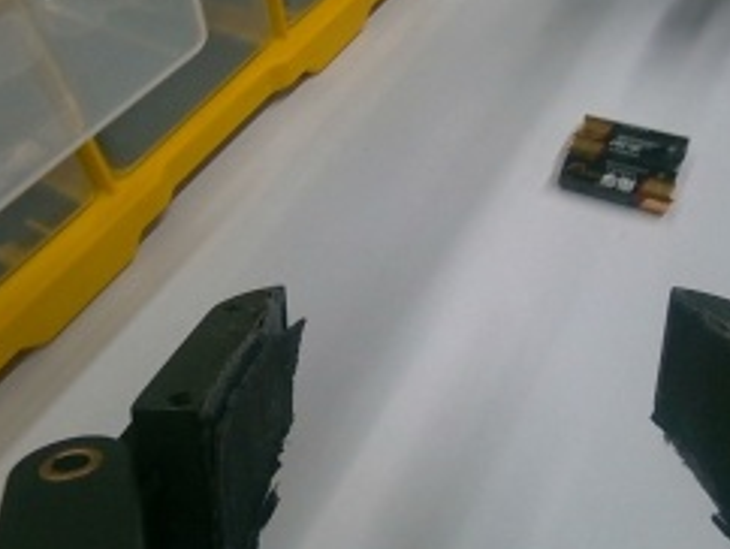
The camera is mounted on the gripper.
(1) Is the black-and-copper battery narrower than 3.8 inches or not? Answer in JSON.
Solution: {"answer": true}
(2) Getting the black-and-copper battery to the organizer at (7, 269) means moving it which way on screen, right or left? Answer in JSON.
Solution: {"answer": "left"}
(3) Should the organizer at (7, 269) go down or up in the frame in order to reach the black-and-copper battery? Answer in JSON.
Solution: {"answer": "up"}
